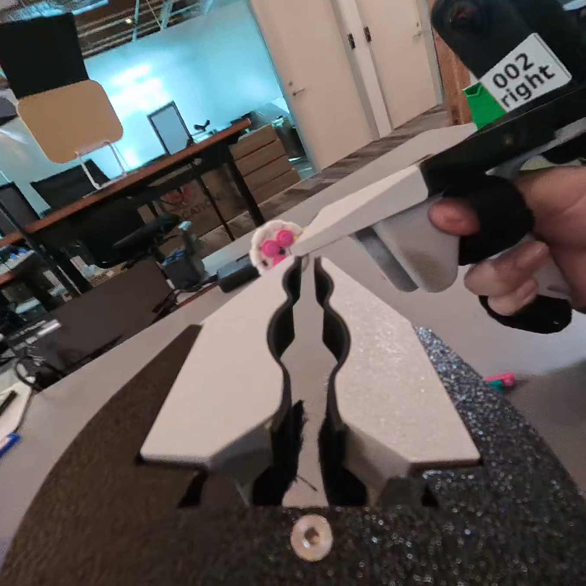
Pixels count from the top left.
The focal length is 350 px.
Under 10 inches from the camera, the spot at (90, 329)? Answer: no
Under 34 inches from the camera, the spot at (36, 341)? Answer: yes
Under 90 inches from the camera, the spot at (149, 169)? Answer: yes
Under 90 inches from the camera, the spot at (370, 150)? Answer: no
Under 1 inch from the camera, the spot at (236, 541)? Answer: no
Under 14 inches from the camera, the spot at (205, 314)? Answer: no
